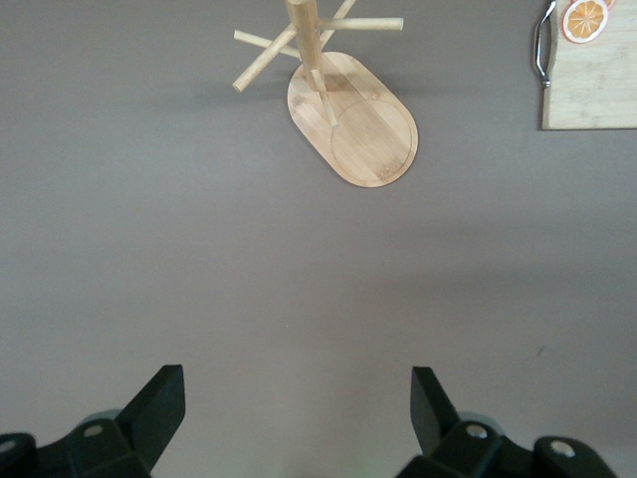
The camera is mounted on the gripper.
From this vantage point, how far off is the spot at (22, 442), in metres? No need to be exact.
0.10 m
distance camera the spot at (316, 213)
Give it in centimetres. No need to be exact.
60 cm
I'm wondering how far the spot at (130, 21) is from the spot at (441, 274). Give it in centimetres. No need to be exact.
61 cm
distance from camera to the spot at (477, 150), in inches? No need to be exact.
23 in
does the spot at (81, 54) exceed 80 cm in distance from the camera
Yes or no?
No
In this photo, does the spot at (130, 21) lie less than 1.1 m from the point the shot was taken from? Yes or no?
Yes
